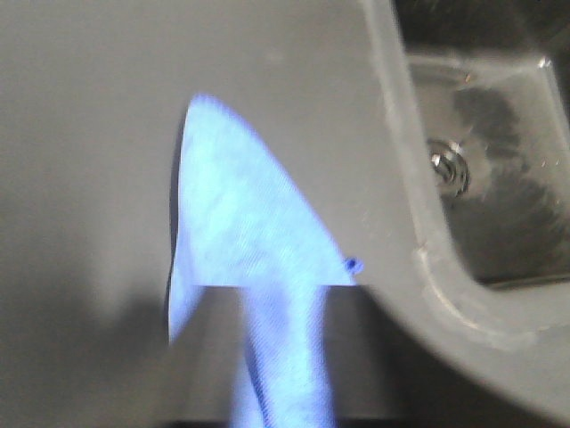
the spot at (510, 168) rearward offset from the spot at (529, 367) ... 409 millimeters
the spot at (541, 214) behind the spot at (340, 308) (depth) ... 543 millimeters
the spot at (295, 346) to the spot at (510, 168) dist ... 591 millimeters
